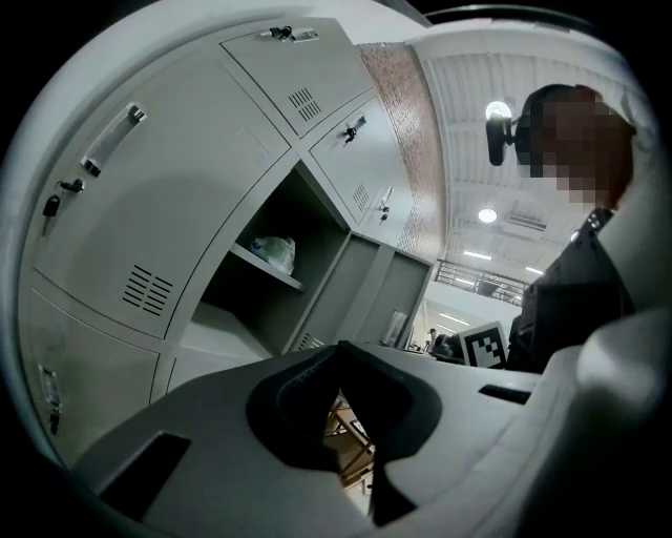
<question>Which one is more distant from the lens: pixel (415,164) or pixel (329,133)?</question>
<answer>pixel (415,164)</answer>
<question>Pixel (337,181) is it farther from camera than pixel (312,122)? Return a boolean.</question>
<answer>True</answer>
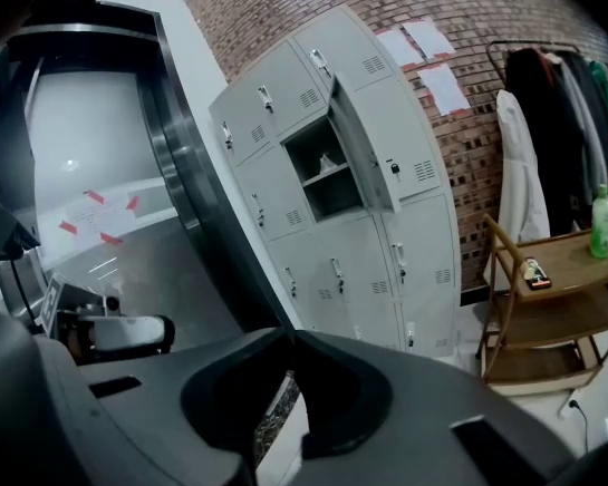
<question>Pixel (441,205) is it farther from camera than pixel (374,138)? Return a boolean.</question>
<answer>True</answer>
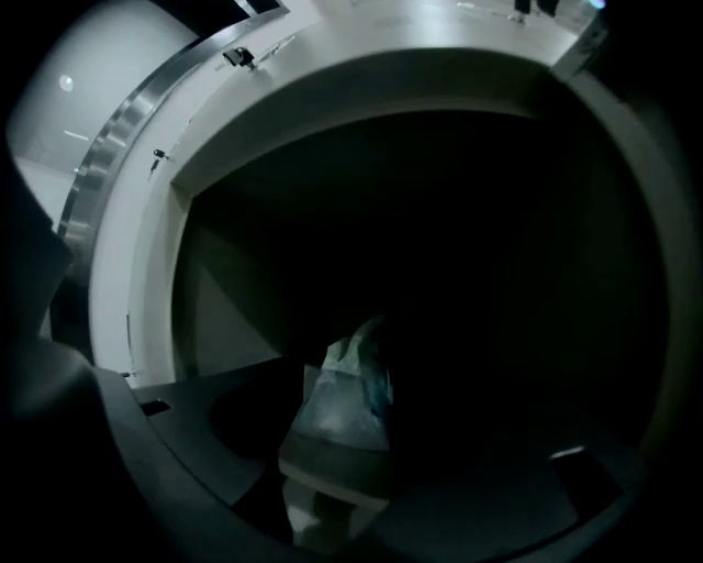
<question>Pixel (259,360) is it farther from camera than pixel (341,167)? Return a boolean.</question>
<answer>True</answer>
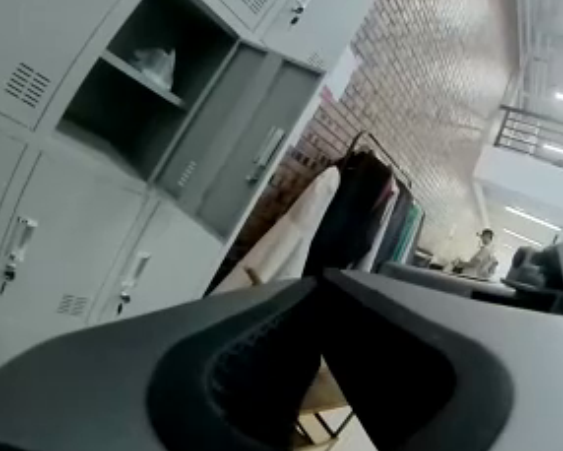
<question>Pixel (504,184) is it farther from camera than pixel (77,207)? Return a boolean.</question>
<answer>True</answer>
